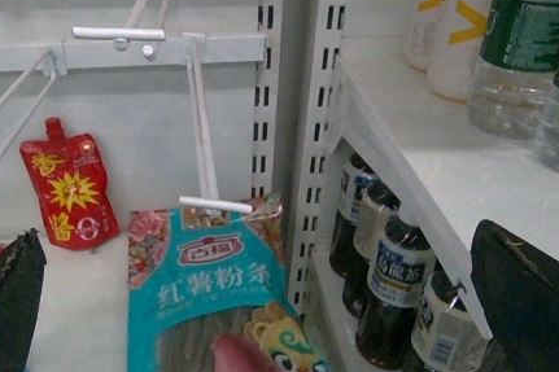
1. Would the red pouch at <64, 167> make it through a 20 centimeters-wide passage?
yes
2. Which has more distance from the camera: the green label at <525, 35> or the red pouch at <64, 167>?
red pouch
